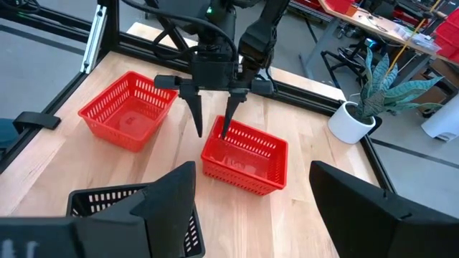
1. Please say distance from gripper finger tip until the black basket at (x=90, y=200).
About 28.4 cm.
2. In the approach direction, what's the distance between the fingertips and the red basket at (x=244, y=158)?
About 33.0 cm.
